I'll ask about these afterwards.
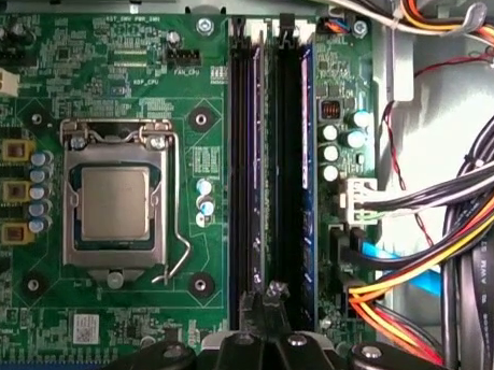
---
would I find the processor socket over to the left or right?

left

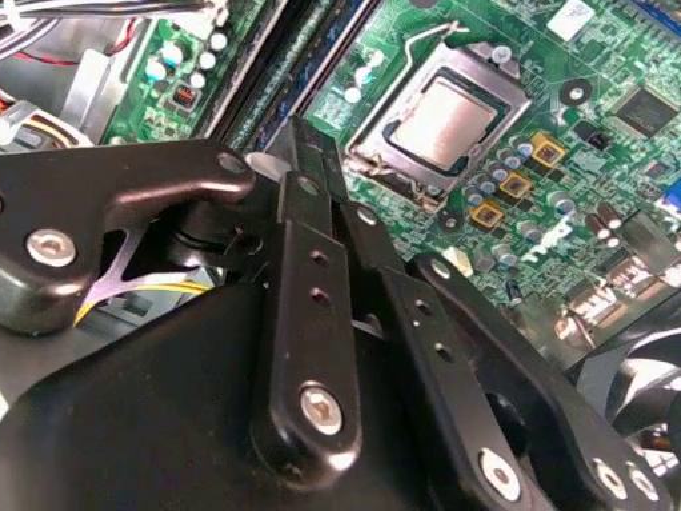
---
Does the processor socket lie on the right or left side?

right

